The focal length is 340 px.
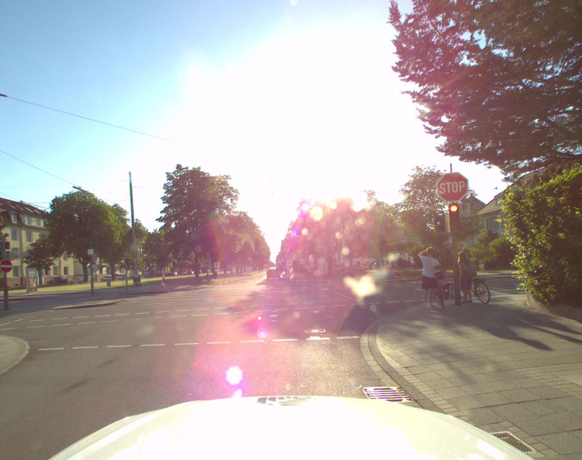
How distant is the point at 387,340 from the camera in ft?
21.3

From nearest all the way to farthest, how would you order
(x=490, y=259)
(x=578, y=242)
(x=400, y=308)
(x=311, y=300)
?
(x=578, y=242) → (x=400, y=308) → (x=311, y=300) → (x=490, y=259)

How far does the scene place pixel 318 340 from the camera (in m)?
6.65

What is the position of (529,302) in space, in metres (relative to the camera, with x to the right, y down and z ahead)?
(6.51, 1.99, 9.27)

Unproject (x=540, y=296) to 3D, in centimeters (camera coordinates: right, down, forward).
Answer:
(589, 158, 801)

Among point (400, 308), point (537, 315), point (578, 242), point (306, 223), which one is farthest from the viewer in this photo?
point (306, 223)

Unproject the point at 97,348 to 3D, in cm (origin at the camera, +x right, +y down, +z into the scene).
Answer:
(-396, 238, 647)

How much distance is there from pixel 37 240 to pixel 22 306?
50.6 m

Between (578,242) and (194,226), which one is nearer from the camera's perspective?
(578,242)

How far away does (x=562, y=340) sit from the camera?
5.38 metres

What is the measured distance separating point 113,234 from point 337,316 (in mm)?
57898

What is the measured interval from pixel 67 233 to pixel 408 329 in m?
60.6

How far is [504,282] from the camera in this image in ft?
60.5

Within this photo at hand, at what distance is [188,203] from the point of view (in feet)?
122

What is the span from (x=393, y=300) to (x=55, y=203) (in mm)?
59205

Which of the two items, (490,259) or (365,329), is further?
(490,259)

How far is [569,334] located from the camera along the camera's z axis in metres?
5.75

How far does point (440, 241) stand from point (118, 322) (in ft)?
108

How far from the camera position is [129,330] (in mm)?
8497

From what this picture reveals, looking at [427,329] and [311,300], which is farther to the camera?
[311,300]

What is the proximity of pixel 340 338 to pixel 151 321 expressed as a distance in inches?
241

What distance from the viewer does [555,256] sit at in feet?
23.8

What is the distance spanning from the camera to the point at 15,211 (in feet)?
202
